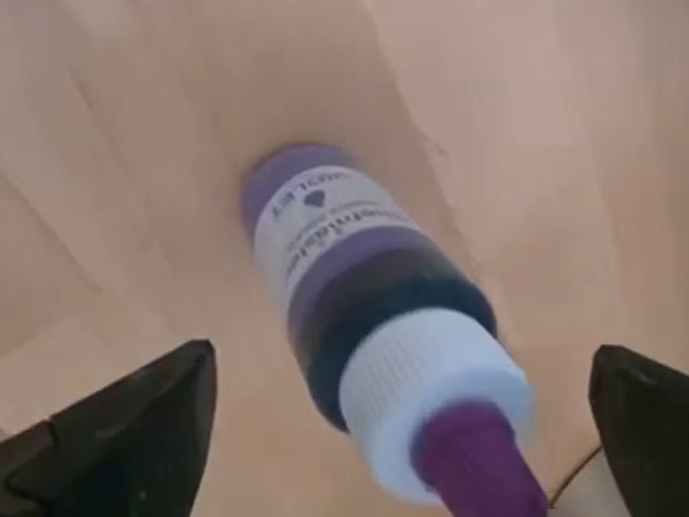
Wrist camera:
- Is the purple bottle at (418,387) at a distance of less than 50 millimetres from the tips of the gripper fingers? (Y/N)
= Y
